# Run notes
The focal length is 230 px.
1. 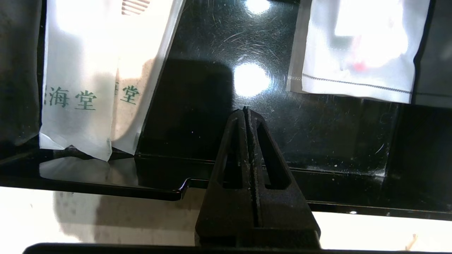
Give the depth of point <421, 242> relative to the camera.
It's roughly 198 millimetres from the lens.
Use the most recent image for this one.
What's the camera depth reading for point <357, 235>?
The depth is 185 millimetres.
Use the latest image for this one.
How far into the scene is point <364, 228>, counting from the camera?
Roughly 184 millimetres from the viewpoint.
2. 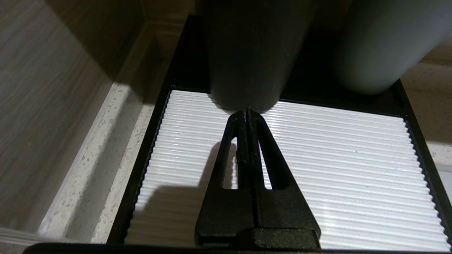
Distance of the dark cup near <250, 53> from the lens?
I'd say 129 millimetres.
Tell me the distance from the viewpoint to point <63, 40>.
The camera is 152 millimetres from point <63, 40>.
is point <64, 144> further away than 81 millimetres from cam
Yes
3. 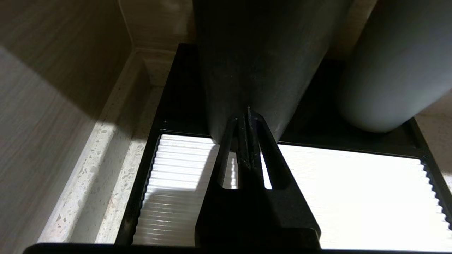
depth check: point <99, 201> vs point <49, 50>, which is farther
Point <99, 201> is further.
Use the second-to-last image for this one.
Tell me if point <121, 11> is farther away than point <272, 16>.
Yes
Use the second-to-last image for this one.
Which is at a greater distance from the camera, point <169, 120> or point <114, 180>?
Point <114, 180>, it's more distant.
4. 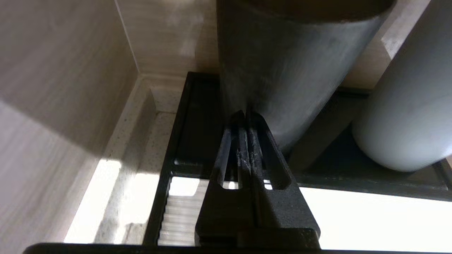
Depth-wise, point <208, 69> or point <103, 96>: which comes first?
The closer one is point <103, 96>.
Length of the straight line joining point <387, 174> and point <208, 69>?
About 178 millimetres apart.
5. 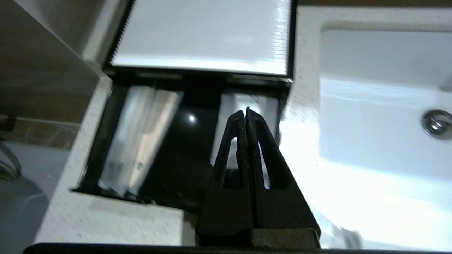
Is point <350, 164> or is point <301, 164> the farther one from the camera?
Point <350, 164> is deeper.
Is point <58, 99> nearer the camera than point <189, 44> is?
No
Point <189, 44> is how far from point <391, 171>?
Best guess: 383 millimetres.
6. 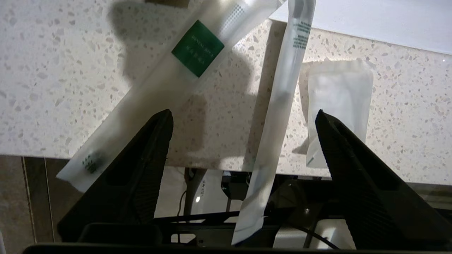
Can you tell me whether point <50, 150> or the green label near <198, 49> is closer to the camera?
The closer one is the green label near <198, 49>.
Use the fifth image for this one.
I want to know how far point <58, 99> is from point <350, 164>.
Around 569 millimetres, point to point.
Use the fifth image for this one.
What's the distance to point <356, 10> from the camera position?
Somewhere near 334 millimetres.
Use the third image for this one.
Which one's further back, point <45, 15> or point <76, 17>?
point <76, 17>
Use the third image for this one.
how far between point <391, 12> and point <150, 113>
Around 228 millimetres, point to point.
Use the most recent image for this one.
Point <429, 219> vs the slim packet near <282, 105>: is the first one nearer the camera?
Yes
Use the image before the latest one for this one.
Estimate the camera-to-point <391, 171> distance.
It's about 383 millimetres away.
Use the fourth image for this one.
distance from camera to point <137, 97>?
Estimated at 230 millimetres.
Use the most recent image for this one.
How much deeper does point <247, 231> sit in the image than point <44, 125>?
Point <247, 231> is farther by 48 millimetres.
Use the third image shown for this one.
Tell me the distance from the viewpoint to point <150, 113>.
The camera is 261 millimetres from point <150, 113>.
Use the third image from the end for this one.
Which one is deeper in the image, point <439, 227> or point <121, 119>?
Point <121, 119> is more distant.
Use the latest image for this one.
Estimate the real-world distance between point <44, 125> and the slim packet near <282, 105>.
About 178 millimetres, straight-line.
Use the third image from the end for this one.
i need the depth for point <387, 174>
About 166 millimetres.
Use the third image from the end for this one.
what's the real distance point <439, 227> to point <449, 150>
The distance is about 50 millimetres.
